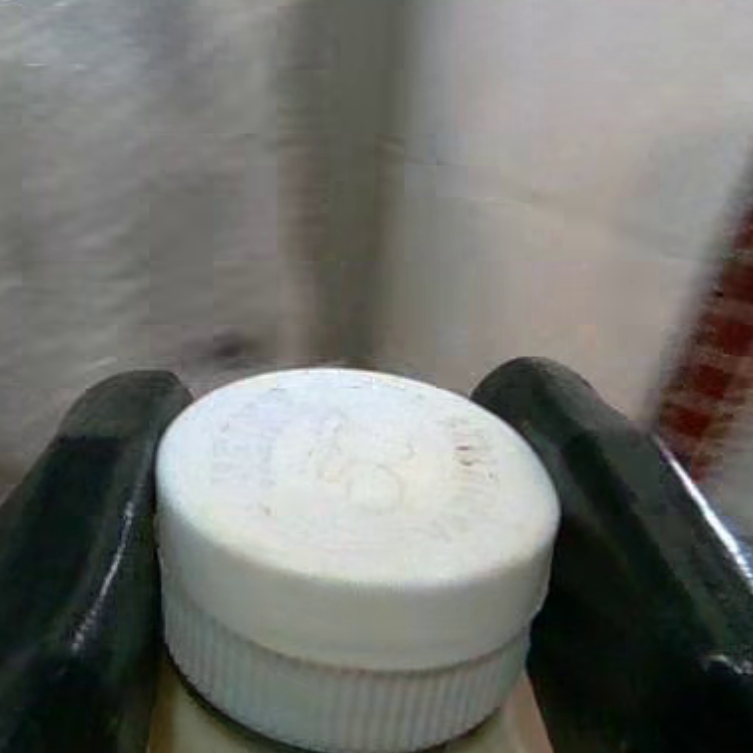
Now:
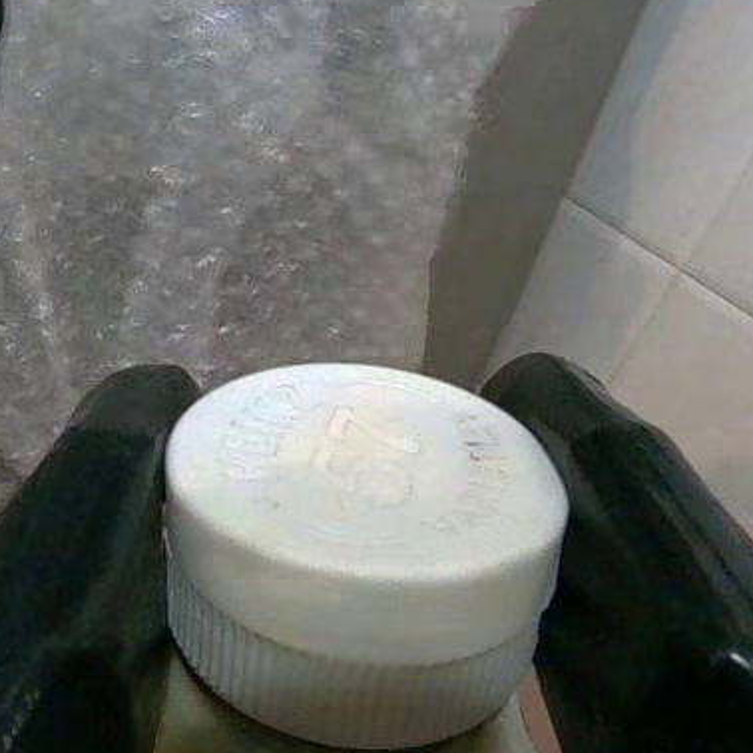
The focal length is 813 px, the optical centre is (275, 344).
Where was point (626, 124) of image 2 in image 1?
[444, 88]
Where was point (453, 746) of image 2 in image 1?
on the gripper
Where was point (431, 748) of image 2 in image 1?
on the gripper
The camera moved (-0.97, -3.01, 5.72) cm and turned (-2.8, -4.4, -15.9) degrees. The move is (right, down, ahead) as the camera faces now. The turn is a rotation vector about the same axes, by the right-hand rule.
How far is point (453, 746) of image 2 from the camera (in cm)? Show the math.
In image 1: it moves with the camera, so can't triangulate
Estimated depth ~ 7.0 cm
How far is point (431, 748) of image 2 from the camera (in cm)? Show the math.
In image 1: it moves with the camera, so can't triangulate
Estimated depth ~ 6.9 cm
